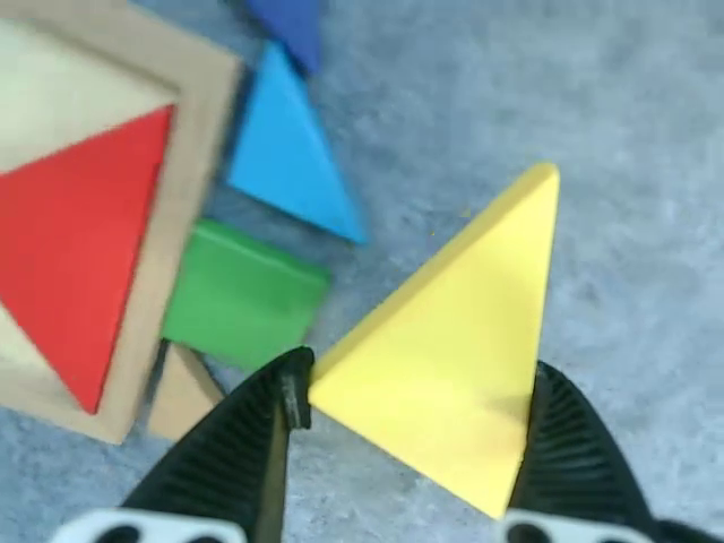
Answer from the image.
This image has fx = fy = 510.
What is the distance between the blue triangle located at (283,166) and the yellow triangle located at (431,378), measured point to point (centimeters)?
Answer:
5.7cm
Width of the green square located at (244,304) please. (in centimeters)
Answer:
3.5cm
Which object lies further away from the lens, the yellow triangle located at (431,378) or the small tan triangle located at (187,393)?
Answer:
the small tan triangle
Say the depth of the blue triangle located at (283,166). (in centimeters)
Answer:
11.5cm
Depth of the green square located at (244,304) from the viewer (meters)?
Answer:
0.131m
